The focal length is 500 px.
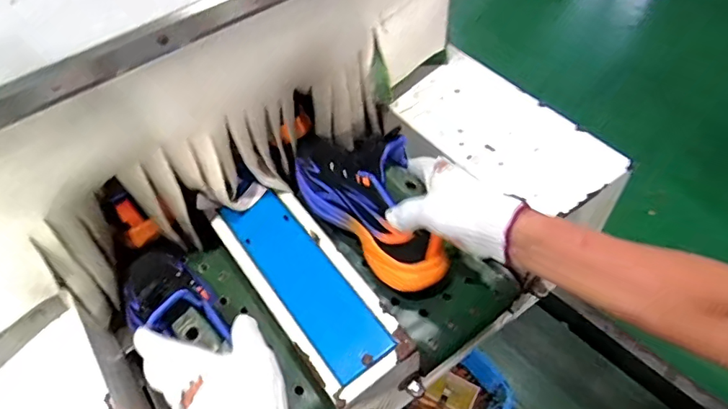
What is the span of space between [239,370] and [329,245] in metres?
0.200

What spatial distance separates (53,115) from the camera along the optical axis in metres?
0.465

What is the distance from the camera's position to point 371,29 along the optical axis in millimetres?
601

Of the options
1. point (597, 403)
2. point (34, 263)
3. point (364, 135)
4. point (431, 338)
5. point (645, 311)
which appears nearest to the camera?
point (645, 311)

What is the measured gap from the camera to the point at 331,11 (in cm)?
55.5

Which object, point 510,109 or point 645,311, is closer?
point 645,311

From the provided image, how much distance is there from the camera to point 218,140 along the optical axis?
0.564 metres

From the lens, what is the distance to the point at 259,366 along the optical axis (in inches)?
16.52

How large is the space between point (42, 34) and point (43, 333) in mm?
287

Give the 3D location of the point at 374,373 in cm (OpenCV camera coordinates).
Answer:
(1.0, 16.7, 49.3)

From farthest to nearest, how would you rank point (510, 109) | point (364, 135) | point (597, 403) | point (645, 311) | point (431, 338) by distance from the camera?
point (597, 403) → point (364, 135) → point (510, 109) → point (431, 338) → point (645, 311)

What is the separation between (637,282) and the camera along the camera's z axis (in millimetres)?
424

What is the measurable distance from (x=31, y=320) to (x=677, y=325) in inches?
24.09

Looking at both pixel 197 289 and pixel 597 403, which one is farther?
pixel 597 403

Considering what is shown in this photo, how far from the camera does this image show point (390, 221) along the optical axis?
0.526 metres

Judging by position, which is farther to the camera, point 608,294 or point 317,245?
point 317,245

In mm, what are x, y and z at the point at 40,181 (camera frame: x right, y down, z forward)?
(-309, -22, 477)

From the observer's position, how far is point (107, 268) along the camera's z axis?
56.7 centimetres

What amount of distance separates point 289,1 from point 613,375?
3.969 feet

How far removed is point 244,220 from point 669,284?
45.2 centimetres

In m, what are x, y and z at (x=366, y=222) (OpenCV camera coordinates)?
(0.003, 0.020, 0.567)

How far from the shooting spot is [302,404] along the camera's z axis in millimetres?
523

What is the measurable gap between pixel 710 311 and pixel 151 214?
564mm
